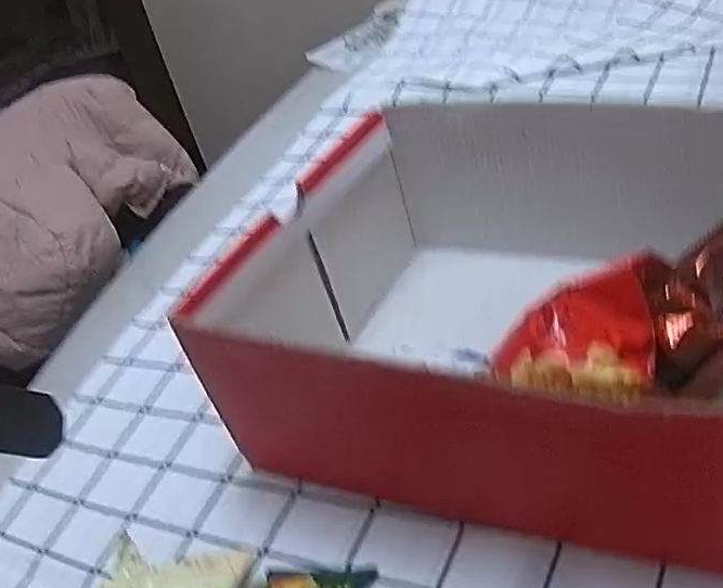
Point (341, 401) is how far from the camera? 33.2 cm
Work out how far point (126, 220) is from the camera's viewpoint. 121.6 cm
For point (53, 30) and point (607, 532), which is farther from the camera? point (53, 30)
